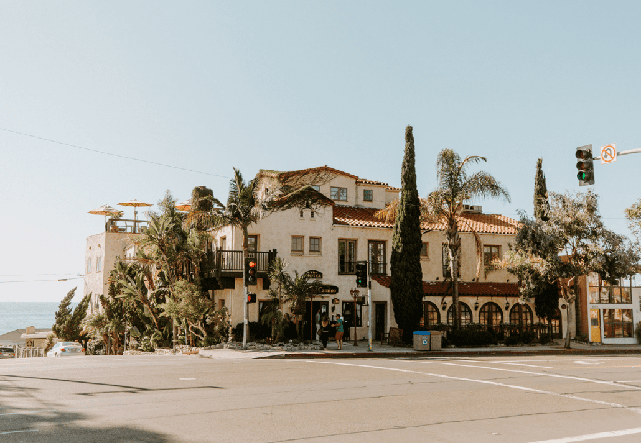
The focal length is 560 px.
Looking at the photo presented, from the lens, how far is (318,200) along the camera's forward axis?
32.5 meters

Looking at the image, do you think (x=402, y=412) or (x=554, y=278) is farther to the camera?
(x=554, y=278)

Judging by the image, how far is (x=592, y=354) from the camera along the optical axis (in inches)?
1092

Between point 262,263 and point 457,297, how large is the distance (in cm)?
1098

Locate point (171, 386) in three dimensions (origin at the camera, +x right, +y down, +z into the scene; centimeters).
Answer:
(-355, 394, 1325)

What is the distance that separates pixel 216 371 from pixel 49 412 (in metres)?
7.02

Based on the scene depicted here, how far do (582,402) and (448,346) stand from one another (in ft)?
59.9

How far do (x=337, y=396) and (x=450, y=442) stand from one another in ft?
13.7

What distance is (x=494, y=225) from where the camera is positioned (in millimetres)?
38656

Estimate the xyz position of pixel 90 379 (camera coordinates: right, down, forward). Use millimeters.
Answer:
(-6032, 4163, 14594)

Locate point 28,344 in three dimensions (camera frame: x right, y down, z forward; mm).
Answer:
(-28919, 12196, 55062)

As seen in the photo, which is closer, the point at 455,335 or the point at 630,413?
the point at 630,413

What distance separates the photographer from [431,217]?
32469 millimetres

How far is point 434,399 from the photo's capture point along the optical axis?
11703mm

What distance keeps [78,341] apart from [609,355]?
39.7 meters

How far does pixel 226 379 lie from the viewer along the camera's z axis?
14.6 metres

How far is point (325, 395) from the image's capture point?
12.1 metres

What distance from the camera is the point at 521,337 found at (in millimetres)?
32250

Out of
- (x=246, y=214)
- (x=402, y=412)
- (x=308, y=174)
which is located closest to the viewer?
(x=402, y=412)

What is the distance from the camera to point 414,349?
2728 centimetres

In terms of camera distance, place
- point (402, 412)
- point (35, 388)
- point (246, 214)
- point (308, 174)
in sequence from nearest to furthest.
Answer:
point (402, 412) < point (35, 388) < point (246, 214) < point (308, 174)

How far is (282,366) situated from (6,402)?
9.01 metres

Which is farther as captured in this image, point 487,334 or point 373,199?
point 373,199
